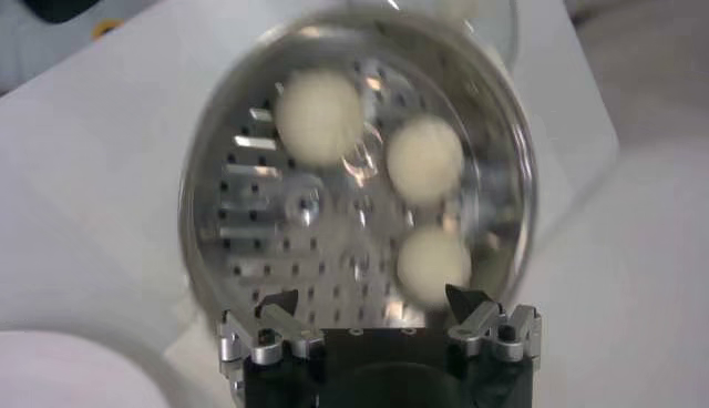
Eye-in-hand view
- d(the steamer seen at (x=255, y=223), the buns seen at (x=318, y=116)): 10.4 centimeters
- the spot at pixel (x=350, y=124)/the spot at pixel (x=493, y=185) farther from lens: The spot at pixel (x=493, y=185)
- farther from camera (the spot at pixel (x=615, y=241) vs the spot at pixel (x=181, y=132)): The spot at pixel (x=615, y=241)
